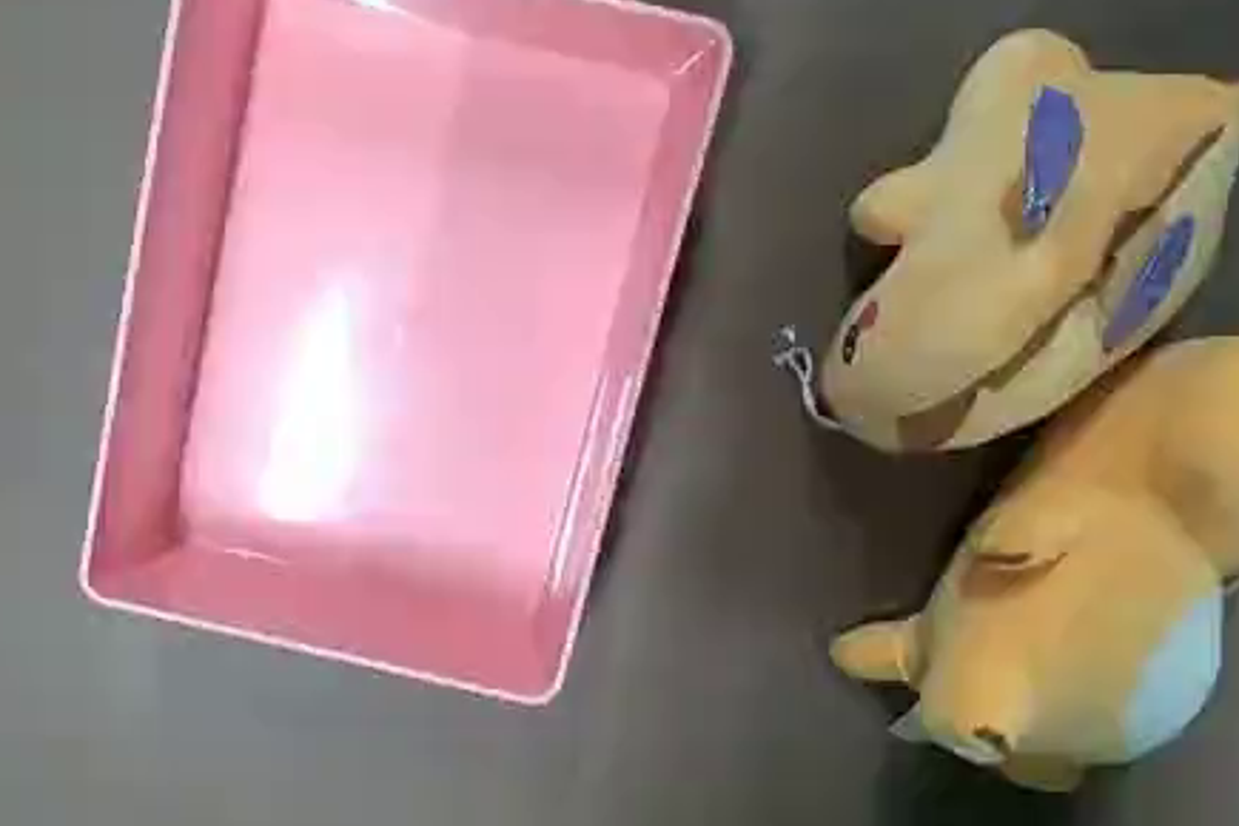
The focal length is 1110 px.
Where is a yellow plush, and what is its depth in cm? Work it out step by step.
Pixel: (1058, 656)
Edges: (1029, 461), (1218, 650)
Size in the image = sqrt((1218 - 1029)^2 + (650 - 461)^2) = 267 px
Actual size ≈ 12.0 cm
Distance from the camera = focal length * actual size / size in the image = 1110 * 12.0 / 267 = 49.9 cm
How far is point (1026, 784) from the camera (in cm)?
64.8
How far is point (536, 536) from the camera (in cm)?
62.7
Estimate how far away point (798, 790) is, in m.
0.656
